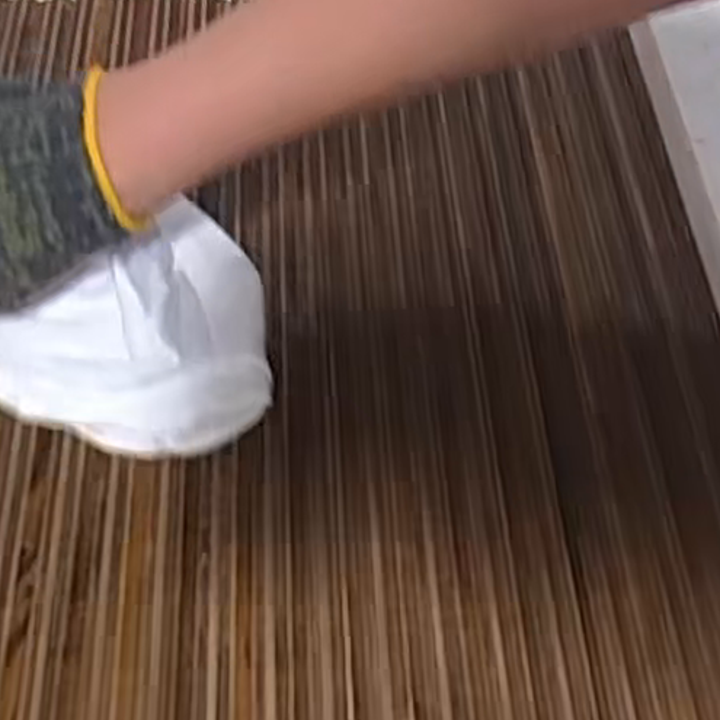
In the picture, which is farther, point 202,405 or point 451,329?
point 451,329

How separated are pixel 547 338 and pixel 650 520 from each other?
75 millimetres

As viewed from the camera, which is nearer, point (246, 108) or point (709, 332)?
point (246, 108)

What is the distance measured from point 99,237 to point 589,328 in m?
0.18

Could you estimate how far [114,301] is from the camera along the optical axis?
1.231 feet

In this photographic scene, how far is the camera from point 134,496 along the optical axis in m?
0.37

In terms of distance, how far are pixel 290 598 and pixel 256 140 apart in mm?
149

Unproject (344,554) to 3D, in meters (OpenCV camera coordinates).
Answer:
(-0.006, 0.062, 0.365)

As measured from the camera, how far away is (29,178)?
1.083 feet

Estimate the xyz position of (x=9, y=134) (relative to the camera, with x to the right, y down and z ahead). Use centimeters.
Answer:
(-11.3, -7.3, 33.5)

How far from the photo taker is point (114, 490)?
0.38 meters

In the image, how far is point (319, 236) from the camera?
1.361ft

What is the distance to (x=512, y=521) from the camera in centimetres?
36.9

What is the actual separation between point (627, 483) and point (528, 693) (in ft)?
0.26

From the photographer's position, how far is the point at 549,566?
360mm

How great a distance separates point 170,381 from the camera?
368mm

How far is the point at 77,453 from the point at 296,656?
10.3 centimetres

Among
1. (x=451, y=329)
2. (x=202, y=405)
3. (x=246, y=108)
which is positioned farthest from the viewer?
(x=451, y=329)

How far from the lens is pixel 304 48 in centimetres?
32.4

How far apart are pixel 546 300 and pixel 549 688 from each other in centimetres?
13.9

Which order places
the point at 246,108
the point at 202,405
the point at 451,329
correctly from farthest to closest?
the point at 451,329 > the point at 202,405 > the point at 246,108

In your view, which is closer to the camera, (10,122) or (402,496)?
(10,122)

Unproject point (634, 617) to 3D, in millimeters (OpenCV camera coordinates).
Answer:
(85, 78, 351)
